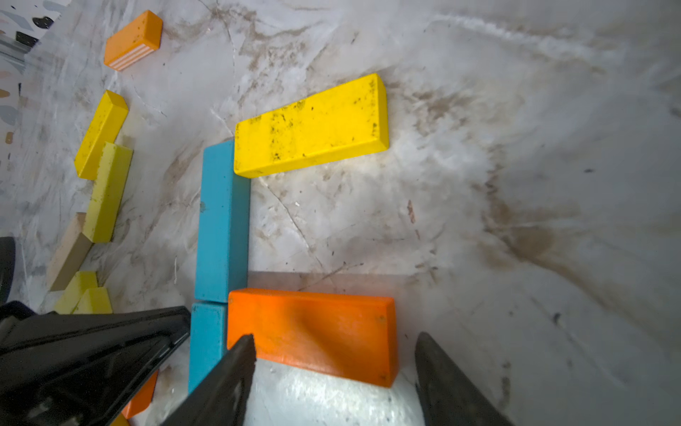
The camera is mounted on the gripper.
What distance is the orange block at pixel x=312, y=332 from the camera at? roughly 10.5 centimetres
What's the range from the camera to the spot at pixel x=520, y=335? roughly 8.3 centimetres
Which is nearer to us in this shot, the spot at pixel x=446, y=58 or the spot at pixel x=596, y=193? the spot at pixel x=596, y=193
i need the depth for the spot at pixel x=178, y=21 roughly 22.0 centimetres
So how far away from us is the table at pixel x=515, y=184 in this picture? roughly 8.8 centimetres
